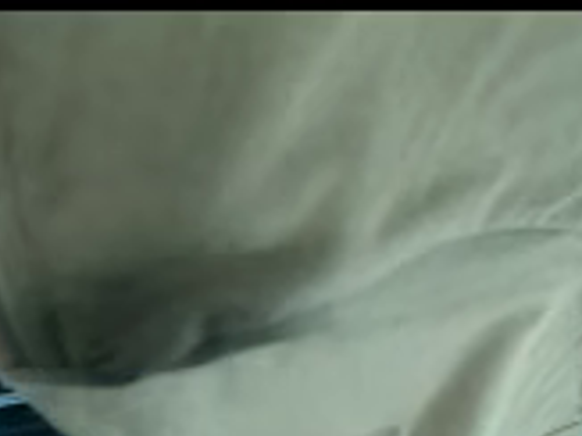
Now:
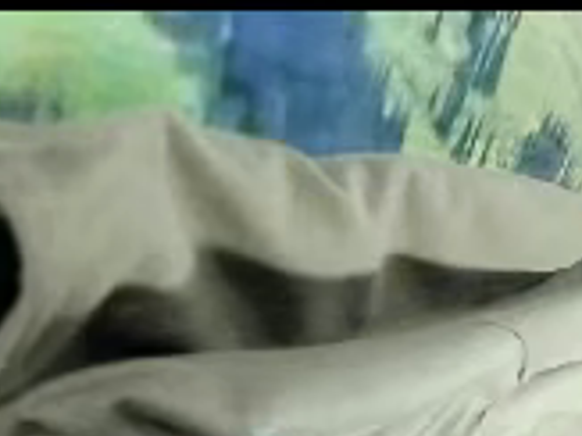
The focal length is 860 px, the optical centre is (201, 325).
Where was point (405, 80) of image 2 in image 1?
out of view
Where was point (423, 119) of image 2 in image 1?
out of view
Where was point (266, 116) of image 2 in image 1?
out of view
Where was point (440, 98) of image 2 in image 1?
out of view
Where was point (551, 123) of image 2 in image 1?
out of view
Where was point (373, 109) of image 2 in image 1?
out of view
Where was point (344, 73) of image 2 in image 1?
out of view
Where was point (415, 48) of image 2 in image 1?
out of view
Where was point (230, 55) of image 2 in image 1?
out of view
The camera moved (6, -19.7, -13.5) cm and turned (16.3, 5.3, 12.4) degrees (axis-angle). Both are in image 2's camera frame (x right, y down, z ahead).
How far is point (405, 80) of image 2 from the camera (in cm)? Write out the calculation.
Match in image 1: out of view, so can't triangulate
Depth ~ 27.2 cm
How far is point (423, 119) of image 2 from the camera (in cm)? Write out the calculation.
Match in image 1: out of view, so can't triangulate
Depth ~ 28.6 cm
